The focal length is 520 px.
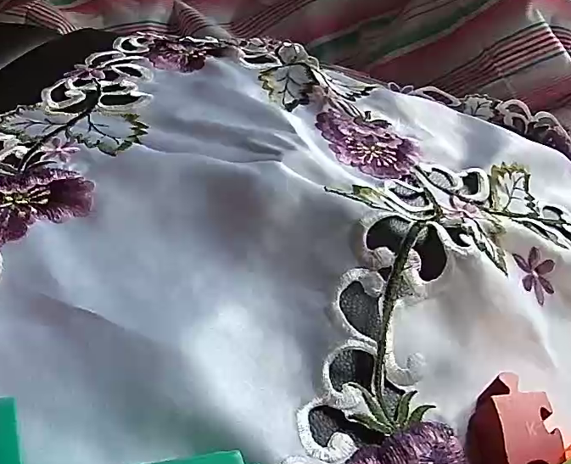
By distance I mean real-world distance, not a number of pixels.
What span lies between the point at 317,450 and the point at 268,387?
0.086ft

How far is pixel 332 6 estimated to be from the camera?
530mm

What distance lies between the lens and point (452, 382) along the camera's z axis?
0.188 metres

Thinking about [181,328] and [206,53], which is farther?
[206,53]

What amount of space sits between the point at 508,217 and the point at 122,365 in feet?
0.785

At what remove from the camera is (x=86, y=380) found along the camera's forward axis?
14.6cm

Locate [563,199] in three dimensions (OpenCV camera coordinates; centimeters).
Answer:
(19.8, -3.7, 33.5)

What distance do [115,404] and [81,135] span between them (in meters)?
0.155

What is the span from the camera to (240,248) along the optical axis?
20.5 centimetres

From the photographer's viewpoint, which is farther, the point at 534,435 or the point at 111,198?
the point at 111,198

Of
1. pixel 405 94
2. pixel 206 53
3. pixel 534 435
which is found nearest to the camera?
pixel 534 435

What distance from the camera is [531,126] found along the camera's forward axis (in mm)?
413

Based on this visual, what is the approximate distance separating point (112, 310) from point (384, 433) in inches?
3.98

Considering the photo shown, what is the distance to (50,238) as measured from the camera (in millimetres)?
188

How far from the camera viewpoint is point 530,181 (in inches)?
13.04

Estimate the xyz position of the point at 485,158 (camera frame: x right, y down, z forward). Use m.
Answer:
(0.134, -0.056, 0.331)

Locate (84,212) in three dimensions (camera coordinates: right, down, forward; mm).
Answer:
(-80, -10, 203)

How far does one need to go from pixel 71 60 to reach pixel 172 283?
21.9 cm

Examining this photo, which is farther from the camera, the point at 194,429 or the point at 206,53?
the point at 206,53

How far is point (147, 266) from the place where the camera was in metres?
0.187

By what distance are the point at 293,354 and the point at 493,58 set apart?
0.403 meters

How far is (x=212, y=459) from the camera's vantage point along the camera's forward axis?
10.9 centimetres

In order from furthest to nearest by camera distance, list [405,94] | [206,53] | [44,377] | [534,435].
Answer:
1. [405,94]
2. [206,53]
3. [534,435]
4. [44,377]
